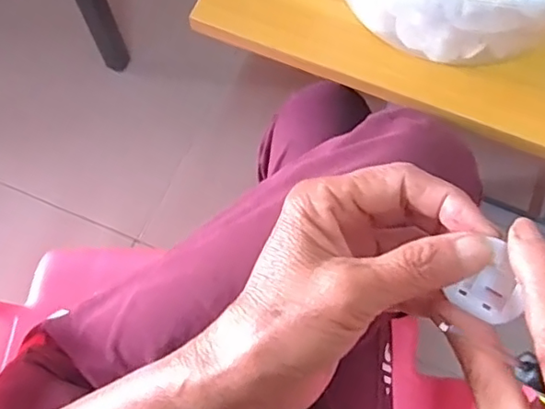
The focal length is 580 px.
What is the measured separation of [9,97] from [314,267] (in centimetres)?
124.5

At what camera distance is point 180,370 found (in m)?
0.225

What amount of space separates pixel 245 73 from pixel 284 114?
1.532 ft

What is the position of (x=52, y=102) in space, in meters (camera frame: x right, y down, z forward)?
(-0.507, -0.238, 1.335)

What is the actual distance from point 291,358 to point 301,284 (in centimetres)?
2.6

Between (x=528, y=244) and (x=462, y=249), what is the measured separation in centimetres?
2.2

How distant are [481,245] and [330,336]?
2.56 inches

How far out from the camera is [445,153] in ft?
1.245

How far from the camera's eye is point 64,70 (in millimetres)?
1341

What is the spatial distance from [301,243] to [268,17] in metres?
0.279

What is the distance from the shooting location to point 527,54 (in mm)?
447

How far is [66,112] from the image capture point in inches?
52.90

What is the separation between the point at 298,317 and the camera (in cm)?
20.6

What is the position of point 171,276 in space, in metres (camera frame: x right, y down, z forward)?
(-0.067, 0.047, 0.387)

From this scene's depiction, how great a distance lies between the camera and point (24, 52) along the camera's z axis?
1282mm

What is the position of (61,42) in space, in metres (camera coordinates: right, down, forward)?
(-0.480, -0.370, 1.306)

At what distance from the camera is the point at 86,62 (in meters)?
1.346

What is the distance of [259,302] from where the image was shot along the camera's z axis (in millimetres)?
215
